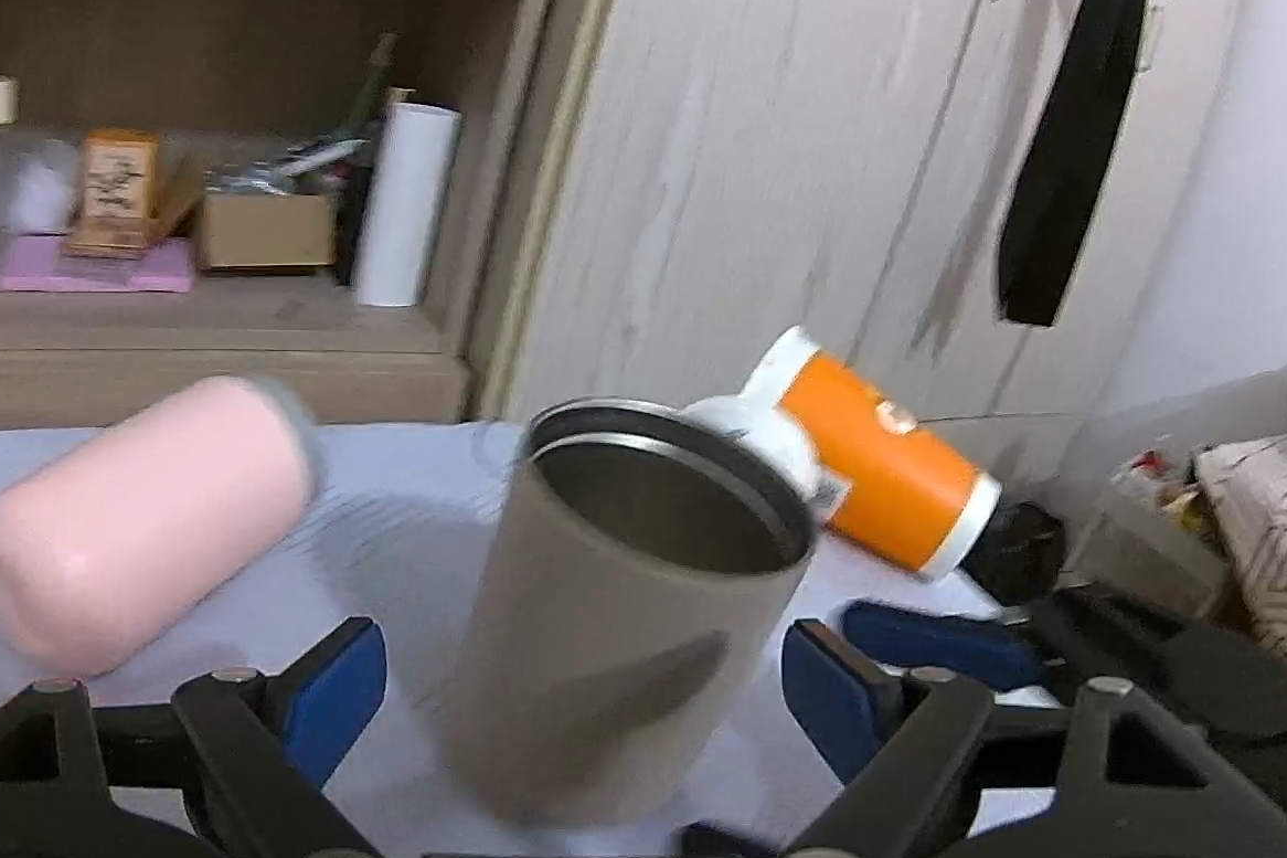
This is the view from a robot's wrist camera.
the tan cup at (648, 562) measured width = 0.069 m
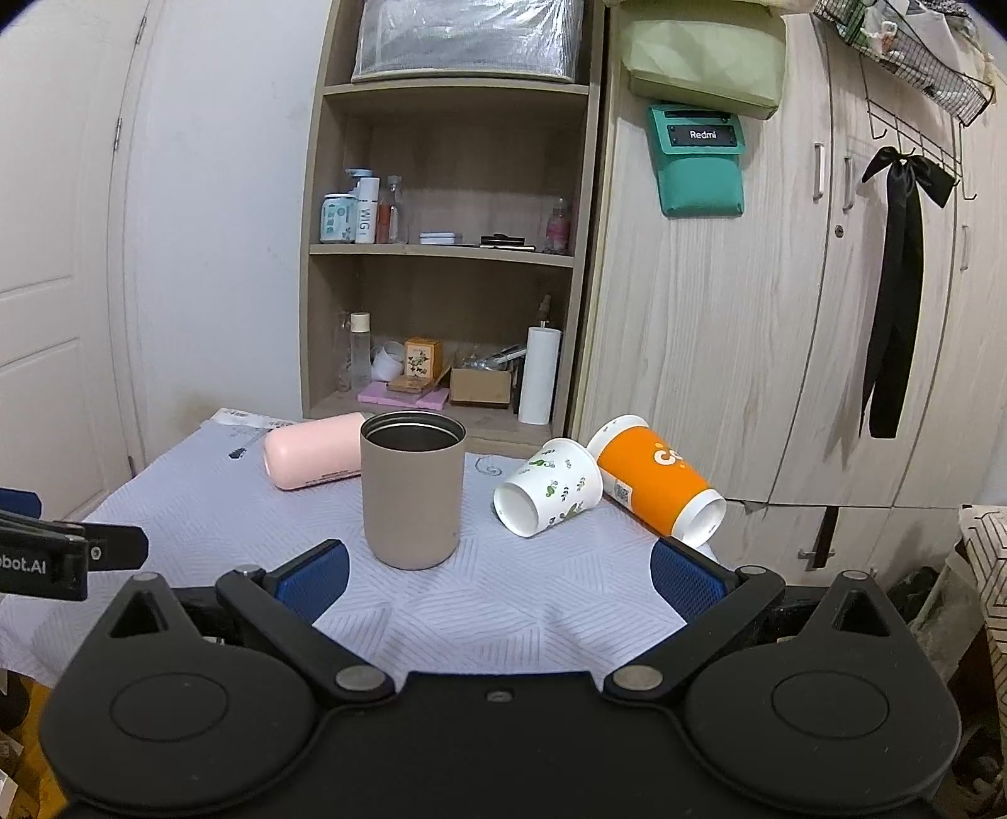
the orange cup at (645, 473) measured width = 0.068 m
